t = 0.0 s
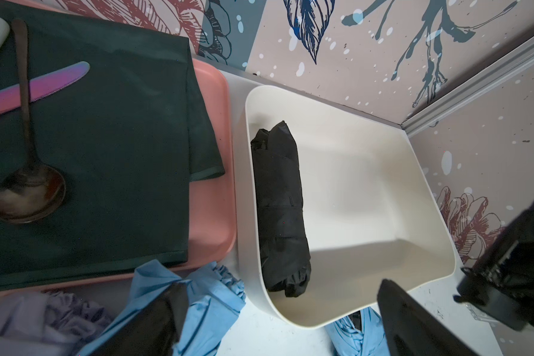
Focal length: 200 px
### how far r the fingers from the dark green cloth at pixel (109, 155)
Approximately 8.4 inches.

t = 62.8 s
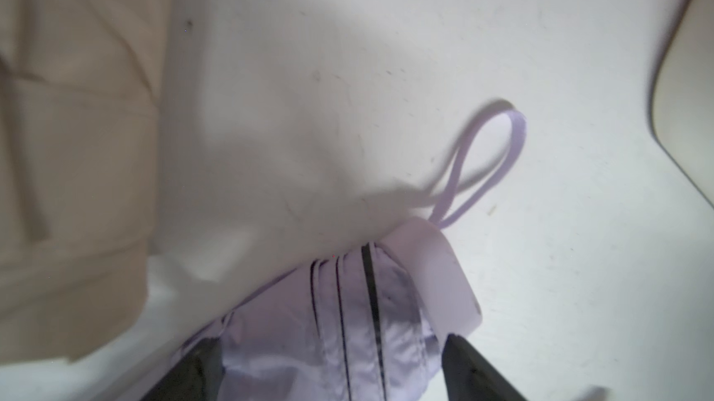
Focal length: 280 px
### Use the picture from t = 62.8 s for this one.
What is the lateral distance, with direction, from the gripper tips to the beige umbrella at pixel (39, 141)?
Close to 2.0 inches left.

